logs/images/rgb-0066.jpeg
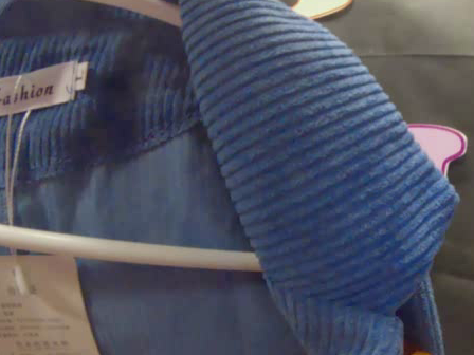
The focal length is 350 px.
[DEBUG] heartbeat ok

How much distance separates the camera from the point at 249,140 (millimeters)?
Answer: 84
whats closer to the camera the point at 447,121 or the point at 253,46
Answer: point at 253,46
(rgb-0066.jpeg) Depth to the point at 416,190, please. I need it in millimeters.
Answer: 82
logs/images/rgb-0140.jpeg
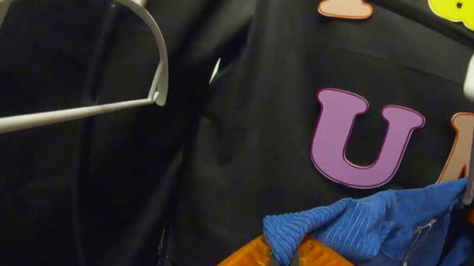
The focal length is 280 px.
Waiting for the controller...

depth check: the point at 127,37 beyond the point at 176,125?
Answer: no
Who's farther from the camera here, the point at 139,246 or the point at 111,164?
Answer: point at 139,246
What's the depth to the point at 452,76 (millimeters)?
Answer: 585
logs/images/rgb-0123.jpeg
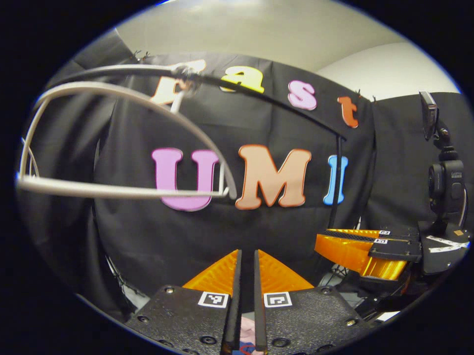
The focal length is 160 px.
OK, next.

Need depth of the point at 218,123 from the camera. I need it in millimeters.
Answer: 613
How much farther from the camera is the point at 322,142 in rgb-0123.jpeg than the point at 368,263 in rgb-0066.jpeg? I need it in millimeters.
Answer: 622
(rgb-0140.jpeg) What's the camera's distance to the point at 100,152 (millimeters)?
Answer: 593
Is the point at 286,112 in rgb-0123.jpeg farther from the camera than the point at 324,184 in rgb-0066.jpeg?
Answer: yes
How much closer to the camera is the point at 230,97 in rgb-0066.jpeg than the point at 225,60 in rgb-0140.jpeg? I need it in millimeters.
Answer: 788
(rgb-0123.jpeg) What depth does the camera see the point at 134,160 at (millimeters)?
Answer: 583
